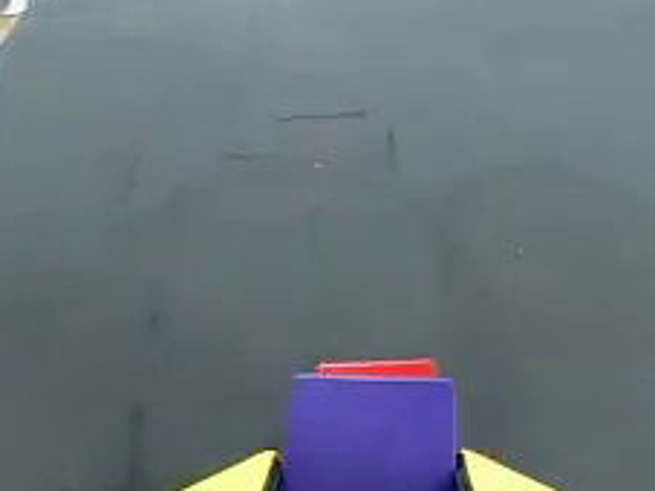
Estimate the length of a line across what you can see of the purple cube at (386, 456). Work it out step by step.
True size ≈ 3.0 cm
Edges: (284, 454), (458, 458)
Size in the image = √((458 - 284)² + (458 - 454)²) = 174 px
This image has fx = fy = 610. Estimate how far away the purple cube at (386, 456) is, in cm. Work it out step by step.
Distance from the camera = focal length · true size / size in the image = 610 · 3.0 / 174 = 10.5 cm
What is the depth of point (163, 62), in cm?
43.3
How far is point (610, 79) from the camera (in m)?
0.415
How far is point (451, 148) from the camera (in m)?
0.370
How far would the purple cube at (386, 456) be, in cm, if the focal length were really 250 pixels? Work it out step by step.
Distance from the camera = focal length · true size / size in the image = 250 · 3.0 / 174 = 4.3 cm
